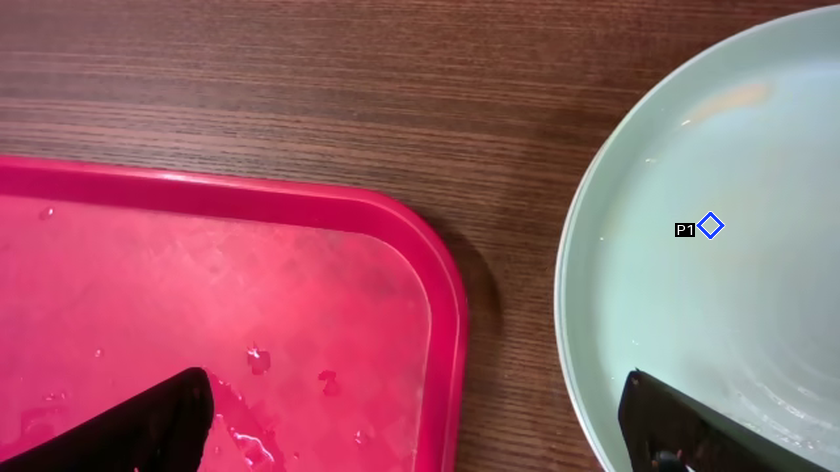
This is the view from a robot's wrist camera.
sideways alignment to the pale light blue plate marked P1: Right 10.2 centimetres.
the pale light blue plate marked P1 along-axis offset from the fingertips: 6.4 centimetres.
